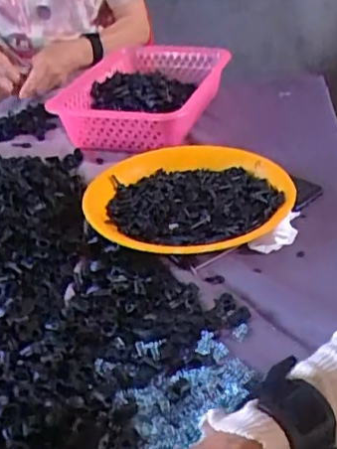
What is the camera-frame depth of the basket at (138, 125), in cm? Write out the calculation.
Edges: (48, 99), (214, 98)
Physical span parallel to the image plane ≈ 27.6 cm
Span in pixels = √((214 − 48)² + (99 − 98)²) = 166 px
Focal length ≈ 570 px
Distance from the camera = focal length × physical span / span in pixels = 570 × 27.6 / 166 = 94.8 cm
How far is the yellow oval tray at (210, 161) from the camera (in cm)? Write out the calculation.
Edges: (82, 204), (296, 194)
Physical span parallel to the image plane ≈ 26.2 cm
Span in pixels = √((296 − 82)² + (204 − 194)²) = 214 px
Distance from the camera = focal length × physical span / span in pixels = 570 × 26.2 / 214 = 69.8 cm
